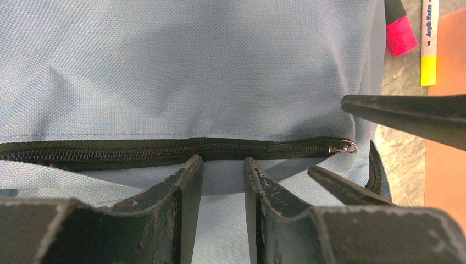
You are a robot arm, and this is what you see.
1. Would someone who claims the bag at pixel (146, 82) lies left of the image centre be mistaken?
no
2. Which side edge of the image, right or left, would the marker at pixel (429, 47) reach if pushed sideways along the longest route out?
left
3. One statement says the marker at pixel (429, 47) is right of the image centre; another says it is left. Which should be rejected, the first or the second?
the second
